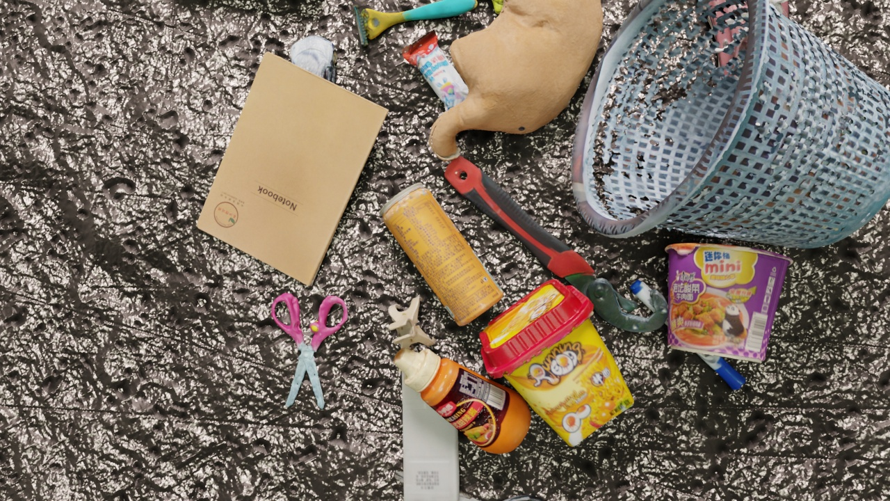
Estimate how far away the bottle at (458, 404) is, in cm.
62.8
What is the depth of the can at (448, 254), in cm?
65.6
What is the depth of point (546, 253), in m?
0.65
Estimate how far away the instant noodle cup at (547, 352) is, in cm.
62.1
